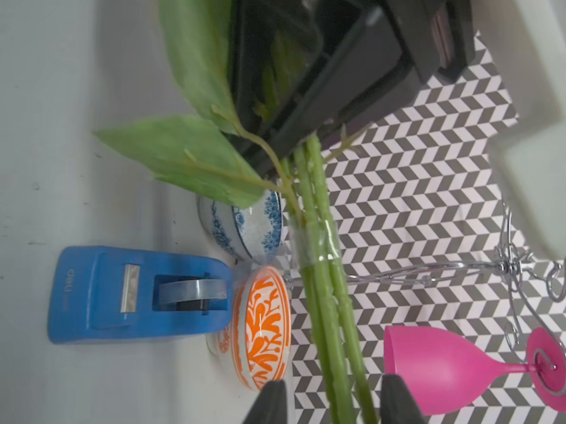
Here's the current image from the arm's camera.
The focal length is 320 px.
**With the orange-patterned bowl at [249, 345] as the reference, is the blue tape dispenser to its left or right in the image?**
left

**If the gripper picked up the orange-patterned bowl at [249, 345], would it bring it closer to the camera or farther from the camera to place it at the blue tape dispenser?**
closer

